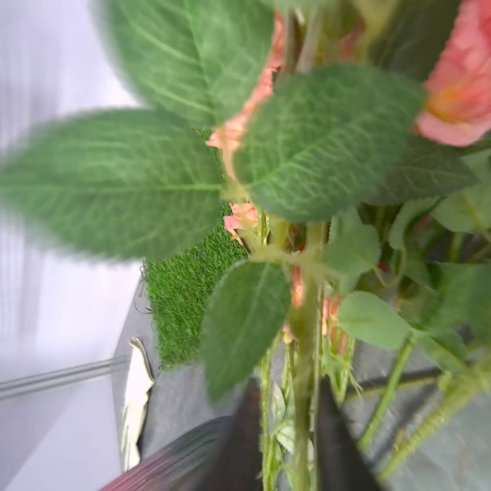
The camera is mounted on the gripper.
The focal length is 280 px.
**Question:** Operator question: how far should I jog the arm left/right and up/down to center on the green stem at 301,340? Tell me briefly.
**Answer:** Just 6mm right and 12mm up.

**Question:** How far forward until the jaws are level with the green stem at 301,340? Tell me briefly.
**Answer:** Roughly 13mm.

